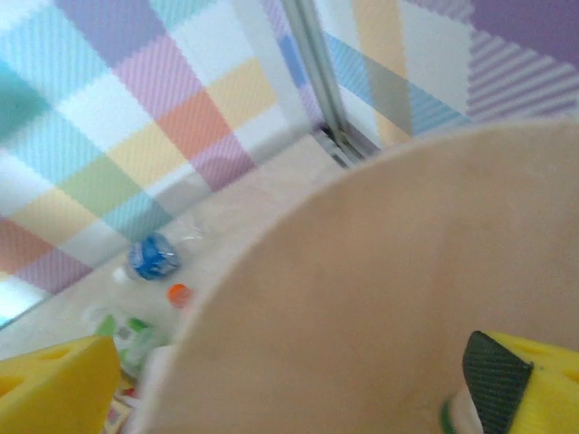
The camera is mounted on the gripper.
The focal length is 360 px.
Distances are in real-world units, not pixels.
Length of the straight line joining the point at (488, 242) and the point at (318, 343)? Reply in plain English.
Measured point to point, the point at (488, 242) and the point at (318, 343) are 10.8 centimeters apart.
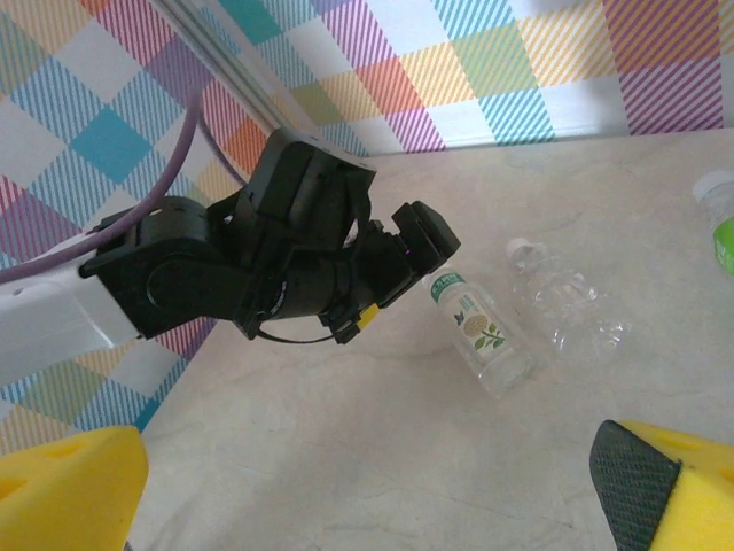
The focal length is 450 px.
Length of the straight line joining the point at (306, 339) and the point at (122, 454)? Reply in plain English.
Measured point to point, the point at (306, 339) and the point at (122, 454) are 54.8 centimeters apart.
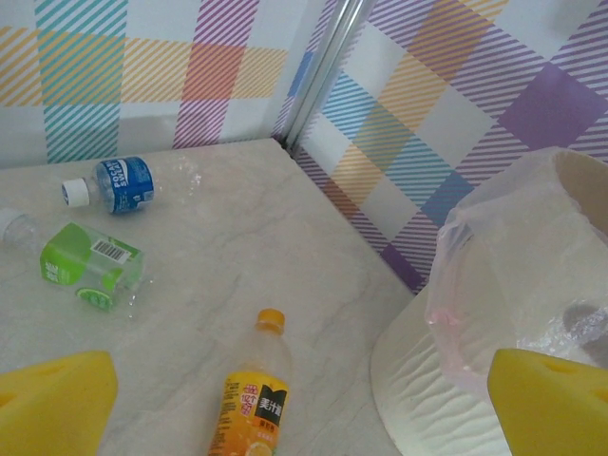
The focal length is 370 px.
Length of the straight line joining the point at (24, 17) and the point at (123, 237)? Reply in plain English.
Measured point to point, the point at (24, 17) and the point at (123, 237) are 23.6 centimeters apart.
